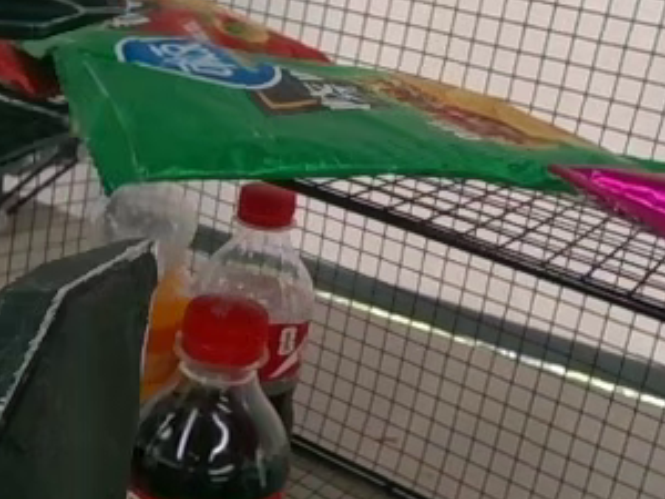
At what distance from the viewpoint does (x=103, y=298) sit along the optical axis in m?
0.088

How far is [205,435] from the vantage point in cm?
30.0

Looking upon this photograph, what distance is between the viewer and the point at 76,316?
80 millimetres

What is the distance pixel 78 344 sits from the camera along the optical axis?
0.263ft
